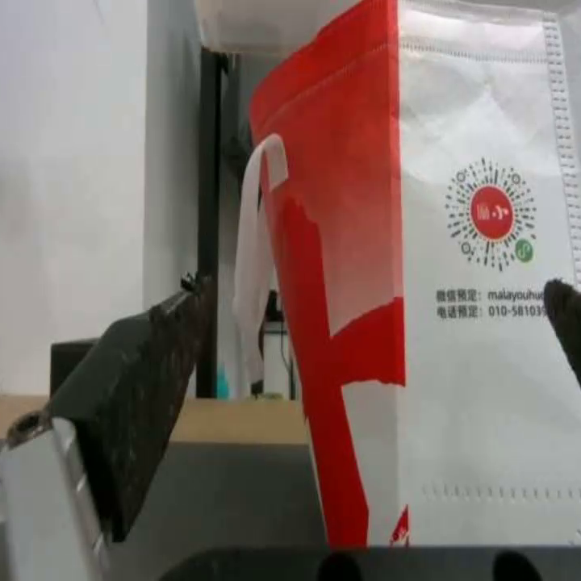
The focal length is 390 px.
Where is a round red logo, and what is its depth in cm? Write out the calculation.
Location: (492, 213)
Opposite edges: (471, 218), (513, 207)
Size in the image = sqrt((513 - 471)**2 + (218 - 207)**2) = 43 px
Real size ~ 2.2 cm
Distance = focal length * real size / size in the image = 390 * 2.2 / 43 = 20.0 cm
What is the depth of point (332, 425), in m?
0.225
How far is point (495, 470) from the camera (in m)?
0.190
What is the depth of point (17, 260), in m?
0.874
